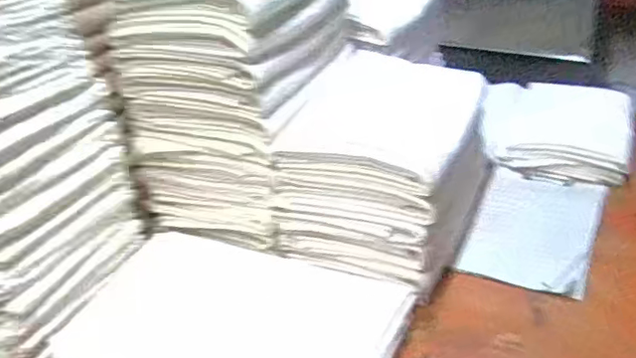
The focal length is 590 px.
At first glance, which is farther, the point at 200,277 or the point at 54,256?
the point at 200,277

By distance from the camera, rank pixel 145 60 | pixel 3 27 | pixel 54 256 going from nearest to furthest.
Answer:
pixel 3 27 → pixel 54 256 → pixel 145 60

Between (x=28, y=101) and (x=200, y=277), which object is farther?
(x=200, y=277)

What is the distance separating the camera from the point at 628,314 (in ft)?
2.61

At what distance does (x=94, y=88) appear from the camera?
0.90 meters

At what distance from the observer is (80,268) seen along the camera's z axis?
0.90 metres

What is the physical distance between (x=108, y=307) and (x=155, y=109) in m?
0.31

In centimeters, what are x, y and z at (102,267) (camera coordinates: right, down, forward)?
(-32.0, 13.2, 93.5)

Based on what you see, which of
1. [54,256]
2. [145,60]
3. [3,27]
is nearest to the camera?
[3,27]

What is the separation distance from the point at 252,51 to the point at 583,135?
2.976 feet

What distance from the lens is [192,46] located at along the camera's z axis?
35.61 inches

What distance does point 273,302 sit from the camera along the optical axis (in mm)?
923

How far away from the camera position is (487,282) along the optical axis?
3.060ft

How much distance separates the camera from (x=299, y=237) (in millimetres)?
955

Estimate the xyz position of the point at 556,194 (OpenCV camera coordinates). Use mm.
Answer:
(465, 30, 1103)

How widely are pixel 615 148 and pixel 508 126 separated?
27.1cm

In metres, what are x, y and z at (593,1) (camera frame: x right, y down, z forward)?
(1.220, -0.785, 2.476)

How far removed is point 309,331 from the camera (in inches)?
34.04

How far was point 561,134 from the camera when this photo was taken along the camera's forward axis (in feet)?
4.61

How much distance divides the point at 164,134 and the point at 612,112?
1.00 metres

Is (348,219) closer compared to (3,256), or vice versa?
(3,256)

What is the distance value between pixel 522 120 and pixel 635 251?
1.879ft

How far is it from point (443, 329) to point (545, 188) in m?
0.43
